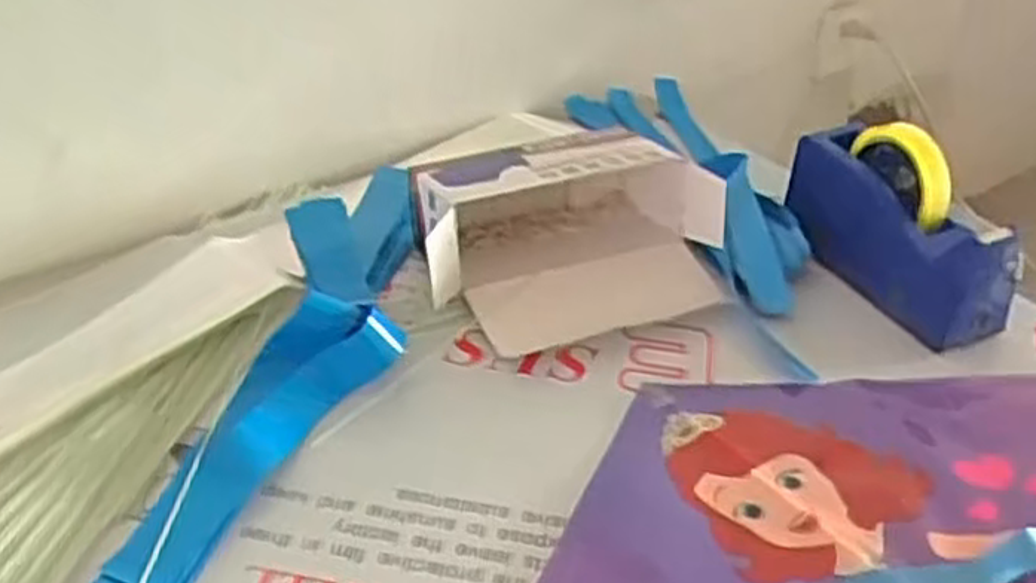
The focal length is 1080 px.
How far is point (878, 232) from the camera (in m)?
0.840
